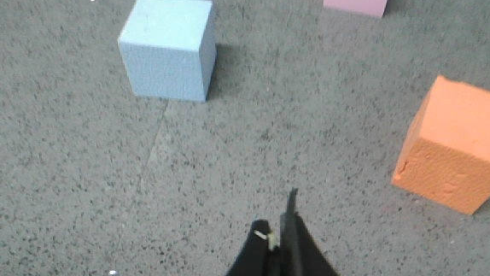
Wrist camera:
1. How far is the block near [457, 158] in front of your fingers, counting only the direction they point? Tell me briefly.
Approx. 13.1 centimetres.
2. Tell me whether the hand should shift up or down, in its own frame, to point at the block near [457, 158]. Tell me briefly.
It's down in the gripper's frame.
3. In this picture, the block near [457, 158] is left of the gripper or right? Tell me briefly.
That's right.
